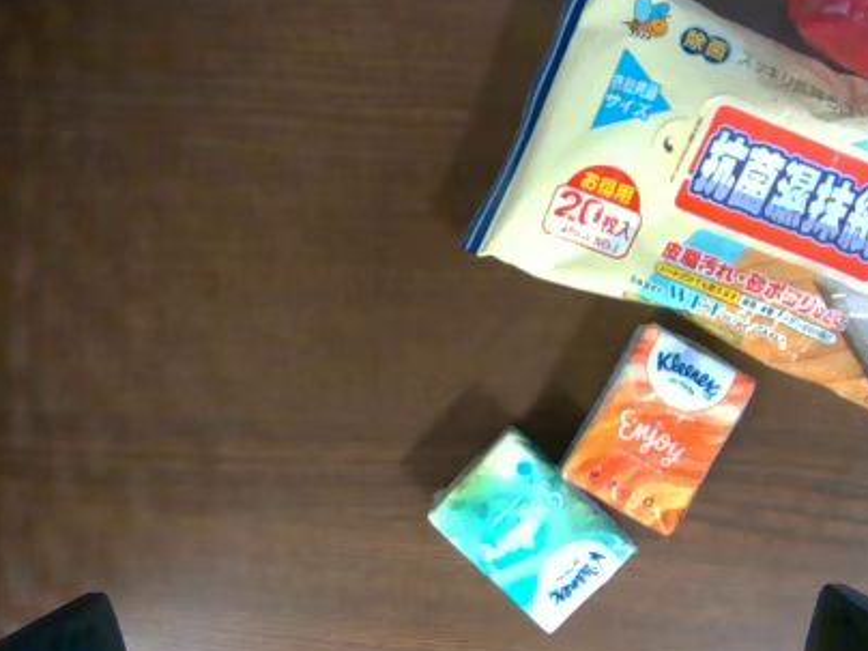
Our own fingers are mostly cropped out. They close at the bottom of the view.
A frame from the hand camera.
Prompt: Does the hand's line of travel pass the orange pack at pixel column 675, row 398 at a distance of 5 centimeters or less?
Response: no

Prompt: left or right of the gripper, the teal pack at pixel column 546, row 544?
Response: right

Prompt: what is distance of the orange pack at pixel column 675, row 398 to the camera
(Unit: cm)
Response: 28.6

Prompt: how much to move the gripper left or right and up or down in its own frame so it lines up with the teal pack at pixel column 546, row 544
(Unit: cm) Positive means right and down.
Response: (3.2, 11.8)

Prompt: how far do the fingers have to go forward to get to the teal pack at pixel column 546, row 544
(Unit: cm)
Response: 16.2

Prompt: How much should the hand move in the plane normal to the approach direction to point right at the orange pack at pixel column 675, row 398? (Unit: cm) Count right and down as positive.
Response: (8.5, 6.0)

